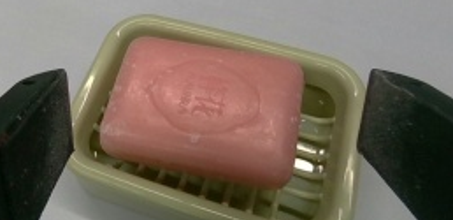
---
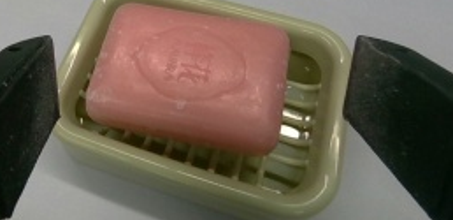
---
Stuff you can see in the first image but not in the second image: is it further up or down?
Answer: up
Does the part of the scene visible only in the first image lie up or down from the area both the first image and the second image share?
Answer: up
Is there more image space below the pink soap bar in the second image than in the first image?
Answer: yes
